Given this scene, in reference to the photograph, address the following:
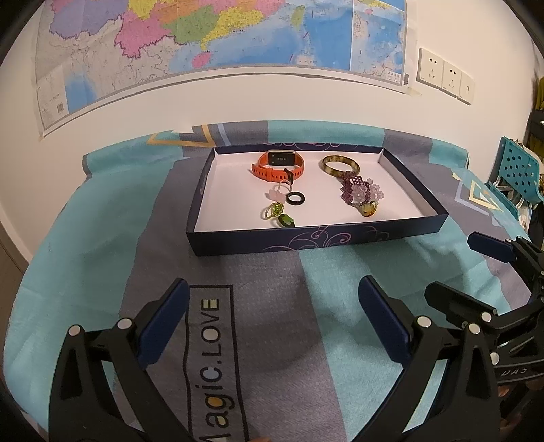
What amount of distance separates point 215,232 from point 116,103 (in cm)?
39.2

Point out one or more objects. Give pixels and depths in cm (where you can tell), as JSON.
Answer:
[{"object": "dark blue tray", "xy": [316, 238], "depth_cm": 18.9}, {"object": "black ring", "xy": [294, 199]}, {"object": "purple bead bracelet", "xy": [356, 189]}, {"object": "orange watch", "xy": [277, 165]}, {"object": "map", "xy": [204, 41]}, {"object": "mottled bangle", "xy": [341, 165]}]

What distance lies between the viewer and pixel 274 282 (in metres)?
0.174

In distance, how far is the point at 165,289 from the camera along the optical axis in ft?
0.529

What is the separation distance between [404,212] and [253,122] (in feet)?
0.988

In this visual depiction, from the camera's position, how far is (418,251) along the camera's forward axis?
0.194 meters

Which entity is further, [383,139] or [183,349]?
[383,139]

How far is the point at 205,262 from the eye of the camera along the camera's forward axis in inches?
7.32

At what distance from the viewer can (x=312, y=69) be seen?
1.025 ft

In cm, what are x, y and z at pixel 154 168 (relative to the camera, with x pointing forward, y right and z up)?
(32.9, -21.7, 9.3)

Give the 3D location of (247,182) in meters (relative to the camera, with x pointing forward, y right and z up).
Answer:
(0.280, -0.035, 0.050)

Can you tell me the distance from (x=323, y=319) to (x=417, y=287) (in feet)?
0.339

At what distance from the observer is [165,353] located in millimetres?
118

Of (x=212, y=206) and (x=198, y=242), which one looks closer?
(x=198, y=242)

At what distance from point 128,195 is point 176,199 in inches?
3.84

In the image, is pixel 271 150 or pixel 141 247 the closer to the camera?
pixel 141 247

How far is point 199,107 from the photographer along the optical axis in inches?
13.34

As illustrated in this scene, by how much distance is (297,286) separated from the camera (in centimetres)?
17.1
